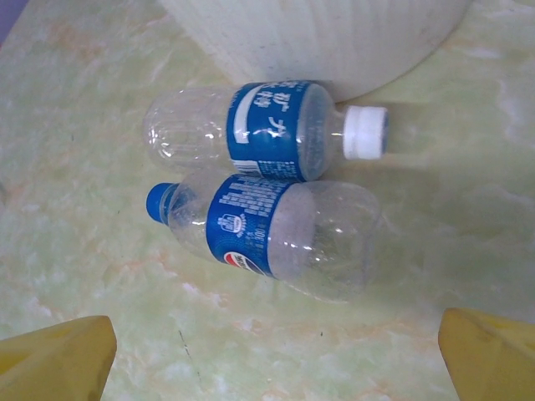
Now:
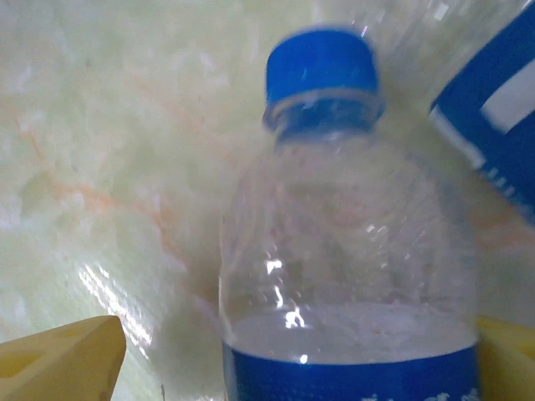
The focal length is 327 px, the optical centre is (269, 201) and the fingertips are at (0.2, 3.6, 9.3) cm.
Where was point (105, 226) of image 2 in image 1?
[139, 273]
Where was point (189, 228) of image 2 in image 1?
[173, 256]
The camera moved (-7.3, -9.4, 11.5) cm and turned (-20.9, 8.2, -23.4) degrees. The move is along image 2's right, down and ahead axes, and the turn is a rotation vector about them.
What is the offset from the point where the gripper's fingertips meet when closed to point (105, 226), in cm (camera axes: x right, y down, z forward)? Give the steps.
Same point in image 1: (139, 273)
Lens distortion: small
Without the rotation = (139, 273) rotated by (20.9, -8.2, 23.4) degrees = (84, 83)
Disparity in y = 83 - 226 = -143 px
Pixels from centre = 83 - 201 = -118 px
Depth = (focal length * move down - pixels from centre * move ahead) / disparity = (327 * (-9.4) - (-118) * 11.5) / (-143) = (-3073.8 - (-1357)) / (-143) = -1716.8 / (-143) = 12.0 cm
Right of the camera = (x - centre x) * depth / focal length = (105 - 269) * 12.0 / 327 = -6.0 cm
Down from the camera = (y - centre y) * depth / focal length = (226 - 201) * 12.0 / 327 = 0.9 cm
Offset = (right, down, depth) - fingertips = (-6.0, 0.9, 12.0) - (0.2, 3.6, 9.3) = (-6.2, -2.7, 2.7) cm
If I closed now, would that point be between the fingertips? no
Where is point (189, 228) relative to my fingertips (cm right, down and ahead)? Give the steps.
Same point in image 1: (173, 256)
Lens distortion: small
Without the rotation = (173, 256) rotated by (20.9, -8.2, 23.4) degrees = (127, 81)
Disparity in y = 81 - 228 = -147 px
Pixels from centre = 81 - 201 = -120 px
Depth = (focal length * move down - pixels from centre * move ahead) / disparity = (327 * (-9.4) - (-120) * 11.5) / (-147) = (-3073.8 - (-1380)) / (-147) = -1693.8 / (-147) = 11.5 cm
Right of the camera = (x - centre x) * depth / focal length = (189 - 269) * 11.5 / 327 = -2.8 cm
Down from the camera = (y - centre y) * depth / focal length = (228 - 201) * 11.5 / 327 = 0.9 cm
Offset = (right, down, depth) - fingertips = (-2.8, 0.9, 11.5) - (0.2, 3.6, 9.3) = (-3.0, -2.7, 2.2) cm
If I closed now, would that point be between the fingertips? no
